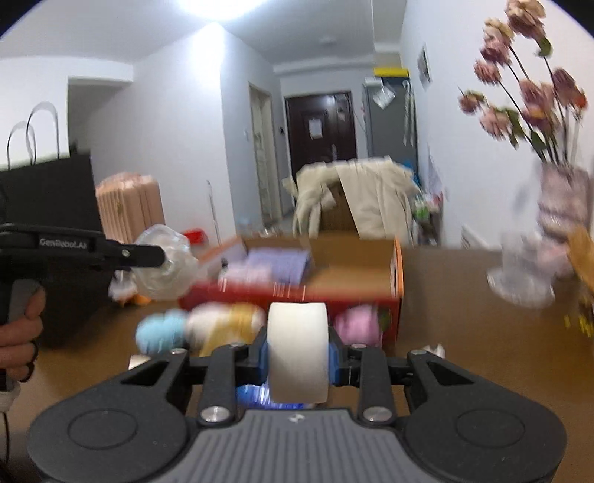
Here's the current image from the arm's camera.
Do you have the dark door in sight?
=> yes
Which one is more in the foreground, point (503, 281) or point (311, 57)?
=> point (503, 281)
